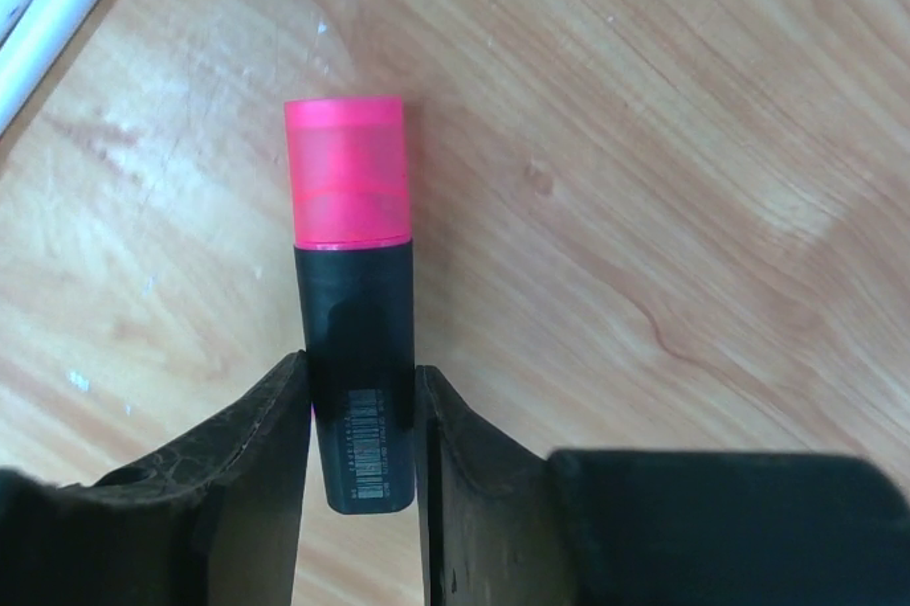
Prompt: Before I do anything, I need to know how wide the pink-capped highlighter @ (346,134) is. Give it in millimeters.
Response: 26 mm or so.

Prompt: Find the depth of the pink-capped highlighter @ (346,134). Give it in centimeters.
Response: 12 cm.

